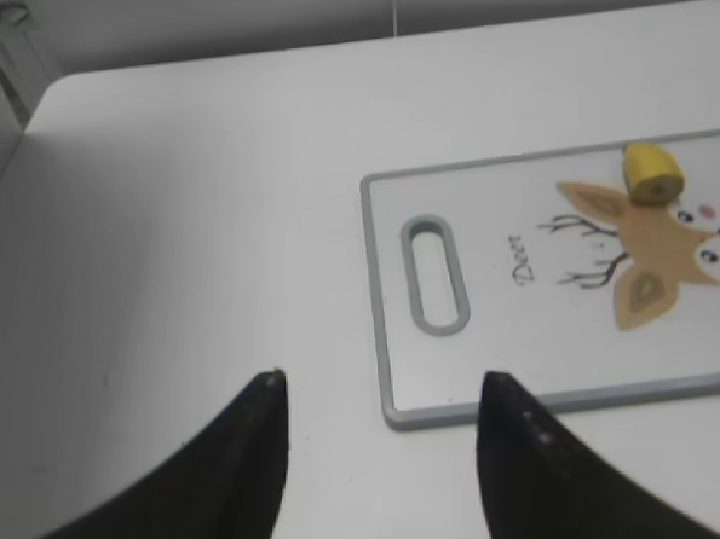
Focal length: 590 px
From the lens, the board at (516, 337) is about 15.3 inches away.
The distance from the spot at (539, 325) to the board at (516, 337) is 0.7 inches.
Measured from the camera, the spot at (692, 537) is 2.6 inches away.
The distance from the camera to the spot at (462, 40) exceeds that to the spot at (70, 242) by 5.7 inches.
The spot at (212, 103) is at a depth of 23.7 inches.
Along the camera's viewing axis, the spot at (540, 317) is 15.7 inches out.
